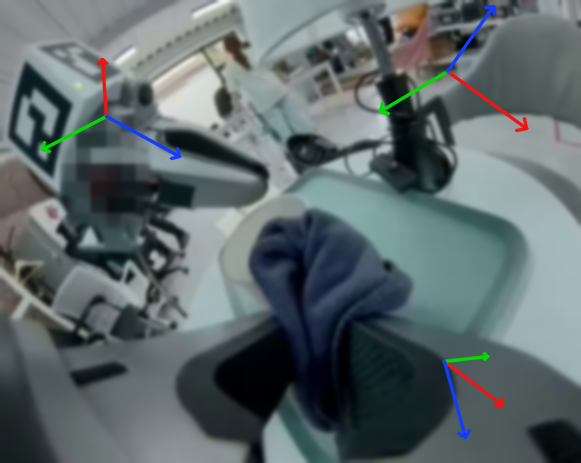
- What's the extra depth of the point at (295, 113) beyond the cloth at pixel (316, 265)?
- Roughly 194.7 cm
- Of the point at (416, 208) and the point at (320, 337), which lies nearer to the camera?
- The point at (320, 337)
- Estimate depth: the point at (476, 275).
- Roughly 12.1 cm
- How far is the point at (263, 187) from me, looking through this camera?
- Roughly 14.8 cm
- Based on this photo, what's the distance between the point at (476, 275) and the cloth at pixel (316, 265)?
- Roughly 13.7 cm
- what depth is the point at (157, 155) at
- Roughly 11.4 cm
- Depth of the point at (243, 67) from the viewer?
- Roughly 162.2 cm
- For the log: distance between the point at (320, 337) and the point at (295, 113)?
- Roughly 239.0 cm
